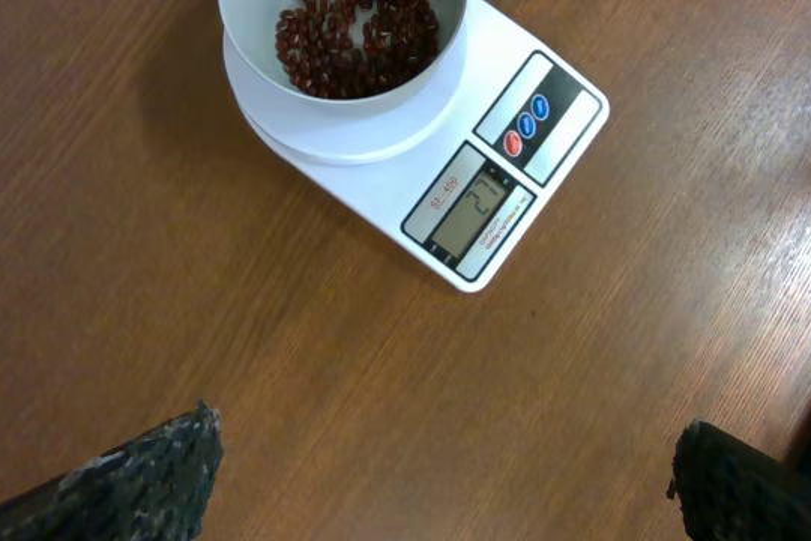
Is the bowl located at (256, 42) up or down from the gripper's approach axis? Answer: up
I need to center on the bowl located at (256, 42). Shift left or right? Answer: left
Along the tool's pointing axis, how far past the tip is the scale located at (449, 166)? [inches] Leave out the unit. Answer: 9
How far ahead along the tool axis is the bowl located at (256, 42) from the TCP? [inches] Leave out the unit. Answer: 8
